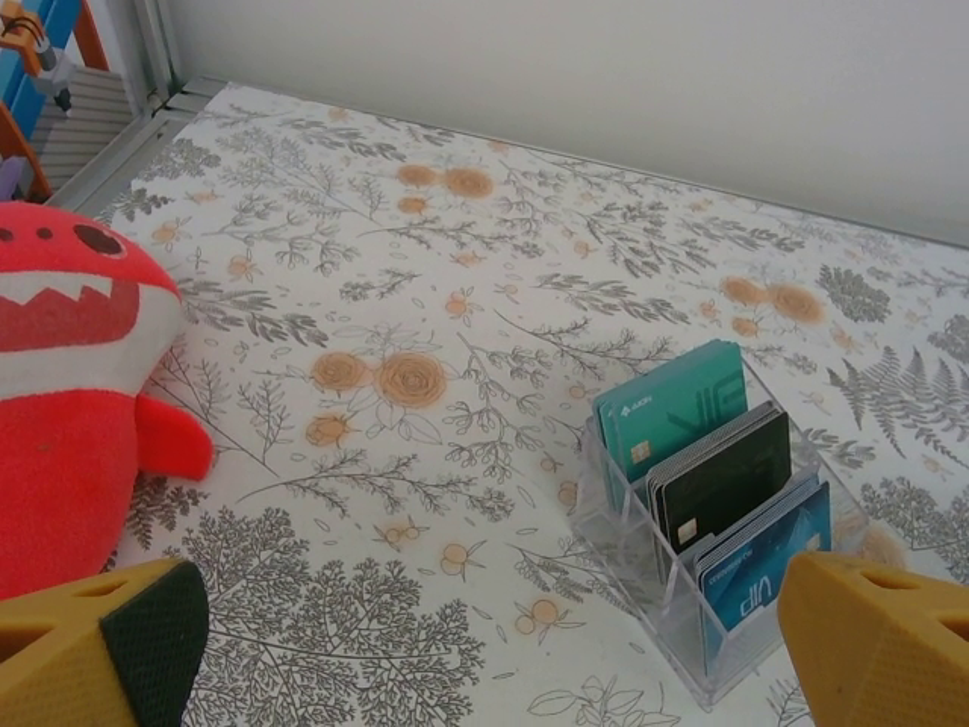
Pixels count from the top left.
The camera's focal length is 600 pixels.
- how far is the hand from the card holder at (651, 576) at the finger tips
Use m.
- 0.185 metres
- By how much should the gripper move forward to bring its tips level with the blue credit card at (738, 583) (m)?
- 0.116 metres
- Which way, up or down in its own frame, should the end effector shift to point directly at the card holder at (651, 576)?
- down
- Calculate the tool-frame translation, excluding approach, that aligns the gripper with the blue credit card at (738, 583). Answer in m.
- right by 0.105 metres and down by 0.117 metres
